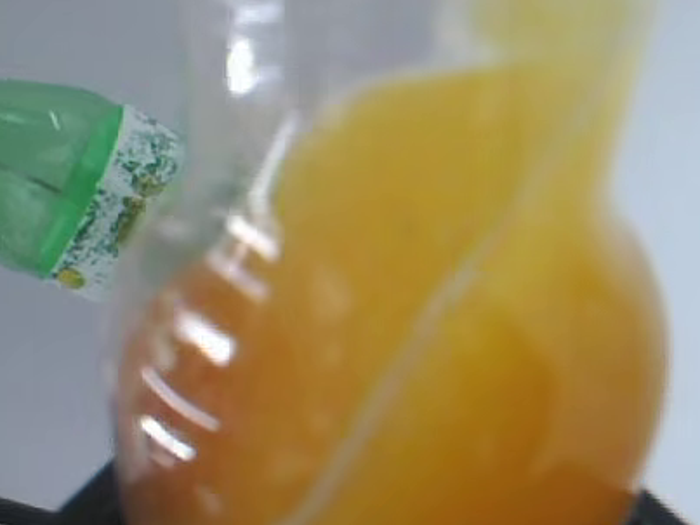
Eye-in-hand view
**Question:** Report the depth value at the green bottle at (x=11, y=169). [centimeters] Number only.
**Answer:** 24.7

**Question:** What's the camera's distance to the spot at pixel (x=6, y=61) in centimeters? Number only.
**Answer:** 36.9

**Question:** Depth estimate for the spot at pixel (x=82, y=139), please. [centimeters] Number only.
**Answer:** 25.1

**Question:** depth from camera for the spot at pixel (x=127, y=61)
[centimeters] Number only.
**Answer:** 37.2

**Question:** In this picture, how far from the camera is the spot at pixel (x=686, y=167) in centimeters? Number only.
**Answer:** 27.7

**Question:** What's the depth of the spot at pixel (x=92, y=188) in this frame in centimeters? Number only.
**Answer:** 24.8

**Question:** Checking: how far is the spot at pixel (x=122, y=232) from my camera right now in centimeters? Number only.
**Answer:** 25.4

